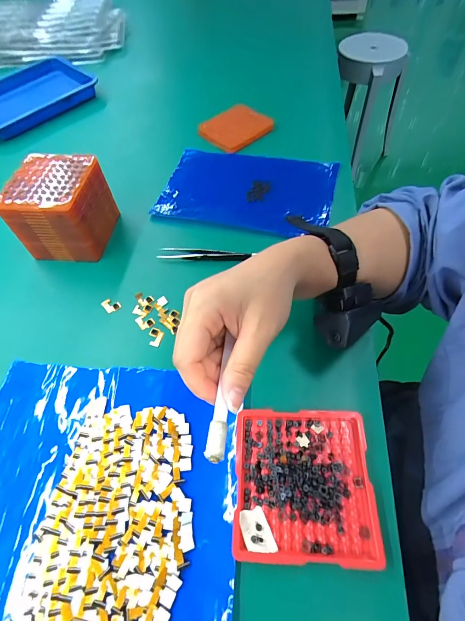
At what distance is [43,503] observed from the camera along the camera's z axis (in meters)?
0.248

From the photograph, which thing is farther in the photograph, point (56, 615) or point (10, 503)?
point (10, 503)

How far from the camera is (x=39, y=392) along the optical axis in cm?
29.5

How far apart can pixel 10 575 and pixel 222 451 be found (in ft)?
0.639

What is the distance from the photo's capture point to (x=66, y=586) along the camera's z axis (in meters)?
0.219

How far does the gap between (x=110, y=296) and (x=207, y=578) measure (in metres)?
0.262

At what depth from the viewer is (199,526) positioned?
234 millimetres

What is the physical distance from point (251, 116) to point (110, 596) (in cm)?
58.0

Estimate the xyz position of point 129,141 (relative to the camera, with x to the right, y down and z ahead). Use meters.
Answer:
(-0.172, -0.283, 0.535)

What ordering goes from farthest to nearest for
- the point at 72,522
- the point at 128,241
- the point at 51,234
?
the point at 128,241, the point at 51,234, the point at 72,522

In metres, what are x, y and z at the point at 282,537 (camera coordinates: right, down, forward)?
(0.036, 0.160, 0.227)

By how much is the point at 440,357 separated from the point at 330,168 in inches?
11.03

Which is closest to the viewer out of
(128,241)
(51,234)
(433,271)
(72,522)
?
(72,522)

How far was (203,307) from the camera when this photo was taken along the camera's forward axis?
19.6cm

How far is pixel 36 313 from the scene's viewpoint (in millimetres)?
347

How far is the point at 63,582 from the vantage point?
8.69 inches

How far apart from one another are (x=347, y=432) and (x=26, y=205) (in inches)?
14.30

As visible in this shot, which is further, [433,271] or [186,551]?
[433,271]

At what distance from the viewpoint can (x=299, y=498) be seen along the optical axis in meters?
0.234

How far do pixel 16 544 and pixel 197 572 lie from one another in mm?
138

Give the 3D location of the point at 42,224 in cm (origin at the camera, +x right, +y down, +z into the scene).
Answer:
(-19.8, -9.0, 33.3)

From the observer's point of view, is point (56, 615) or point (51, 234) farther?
point (51, 234)

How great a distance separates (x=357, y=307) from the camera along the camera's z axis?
0.262 metres
